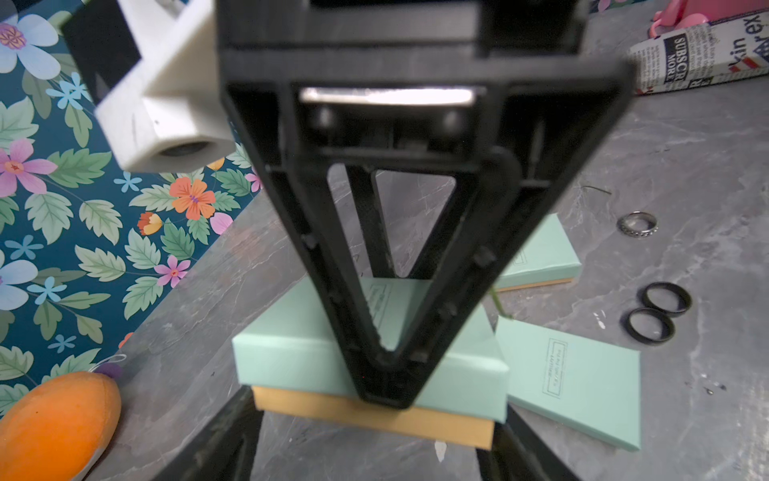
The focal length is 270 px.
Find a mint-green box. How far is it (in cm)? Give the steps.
Location: (575, 378)
Edges: (559, 421), (581, 337)
Size in the image = √((581 - 559)² + (421 - 337)²) = 87 px
Actual size ≈ 5.2 cm
Depth = focal length × actual size / size in the image = 270 × 5.2 / 87 = 16.1 cm
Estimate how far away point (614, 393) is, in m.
0.158
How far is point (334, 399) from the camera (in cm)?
8.1
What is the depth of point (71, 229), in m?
0.404
